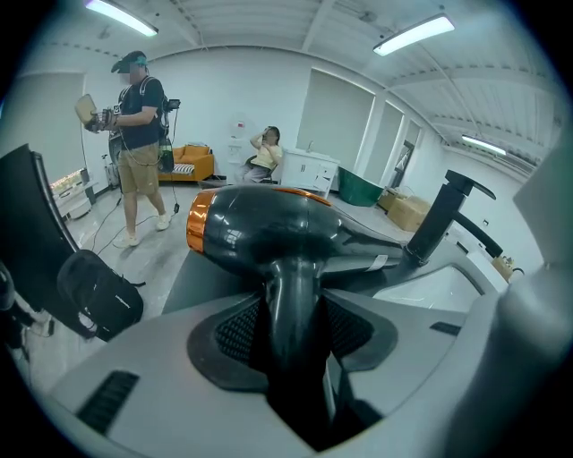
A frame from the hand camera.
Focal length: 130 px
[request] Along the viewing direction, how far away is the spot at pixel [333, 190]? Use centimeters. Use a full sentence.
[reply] The distance between the lens and the spot at pixel [333, 190] is 301.3 cm.
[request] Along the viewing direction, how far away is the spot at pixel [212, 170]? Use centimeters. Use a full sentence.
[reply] The distance between the lens and the spot at pixel [212, 170] is 228.4 cm.
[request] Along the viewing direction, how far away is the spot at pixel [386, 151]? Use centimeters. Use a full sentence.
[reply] The distance between the lens and the spot at pixel [386, 151] is 268.5 cm.
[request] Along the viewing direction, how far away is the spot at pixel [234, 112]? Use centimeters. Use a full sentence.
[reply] The distance between the lens and the spot at pixel [234, 112] is 183.7 cm.
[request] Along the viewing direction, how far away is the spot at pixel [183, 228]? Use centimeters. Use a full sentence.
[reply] The distance between the lens and the spot at pixel [183, 228] is 119.2 cm.
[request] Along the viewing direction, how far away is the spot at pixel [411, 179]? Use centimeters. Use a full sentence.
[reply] The distance between the lens and the spot at pixel [411, 179] is 301.3 cm.
